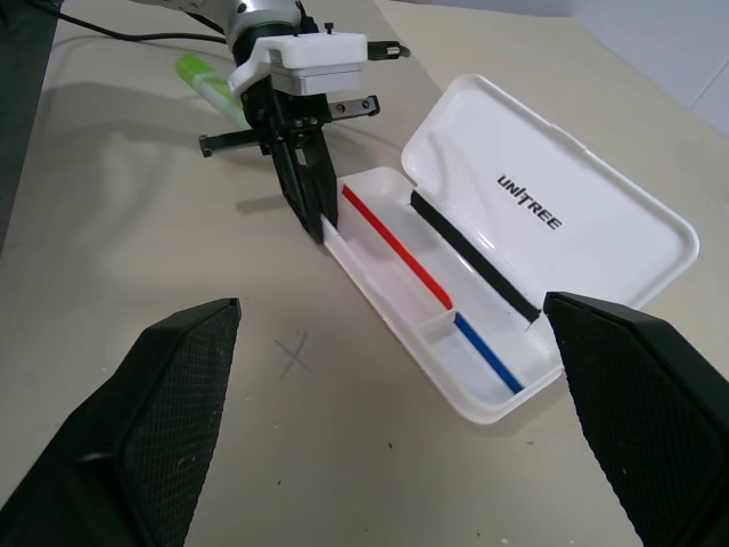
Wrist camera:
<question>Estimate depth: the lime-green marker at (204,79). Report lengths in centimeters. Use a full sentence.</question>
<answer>The z-distance from the camera to the lime-green marker at (204,79) is 38.1 centimeters.</answer>
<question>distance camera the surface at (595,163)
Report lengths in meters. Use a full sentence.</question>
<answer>Along the camera's viewing axis, the surface at (595,163) is 0.270 meters out.</answer>
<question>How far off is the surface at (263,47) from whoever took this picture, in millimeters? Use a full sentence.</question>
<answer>The distance from the camera to the surface at (263,47) is 240 millimeters.</answer>
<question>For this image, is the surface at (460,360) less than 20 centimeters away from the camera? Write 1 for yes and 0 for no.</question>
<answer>0</answer>
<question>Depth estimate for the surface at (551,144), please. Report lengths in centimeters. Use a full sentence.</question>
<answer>Seen from the camera, the surface at (551,144) lies at a depth of 28.5 centimeters.</answer>
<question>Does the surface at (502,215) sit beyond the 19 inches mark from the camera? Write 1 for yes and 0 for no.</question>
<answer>0</answer>
